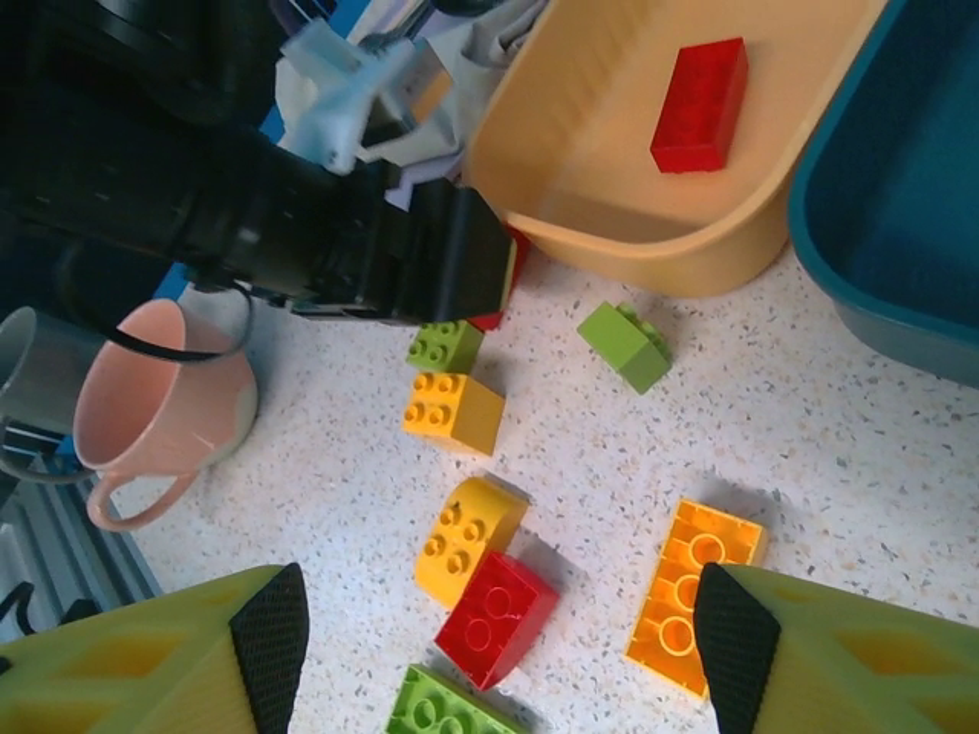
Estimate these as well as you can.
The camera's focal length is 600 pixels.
To pass between the light green brick at (447, 347) and the green block at (623, 340) without going around either, which side of the green block at (623, 340) should the fingers skim past, left or right? -> left
Would nudging the green block at (623, 340) a little to the left in the camera's view make the gap between the green block at (623, 340) and the gripper smaller or larger? -> smaller
